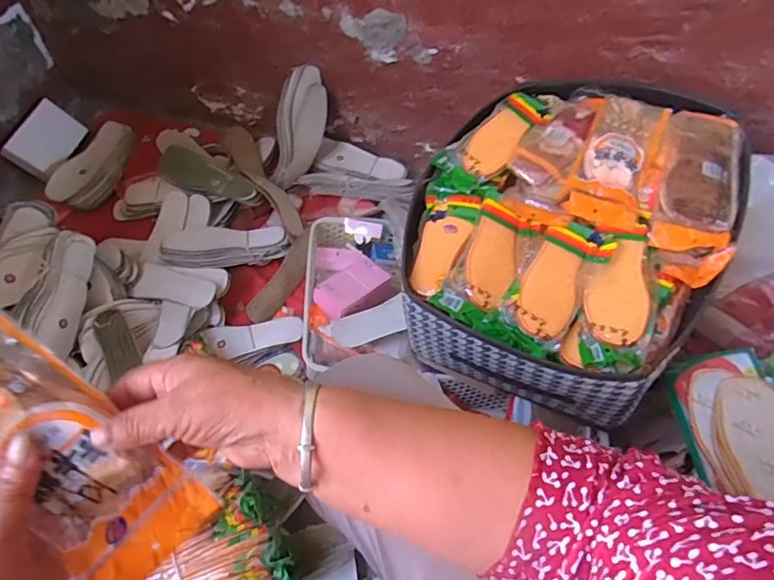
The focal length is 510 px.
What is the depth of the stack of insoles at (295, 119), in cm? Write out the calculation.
Edges: (302, 65), (291, 185)
Physical size ≈ 23.8 cm
Apparent size = √((302 − 291)² + (185 − 65)²) = 121 px
Distance = focal length × physical size / apparent size = 510 × 23.8 / 121 = 100.3 cm
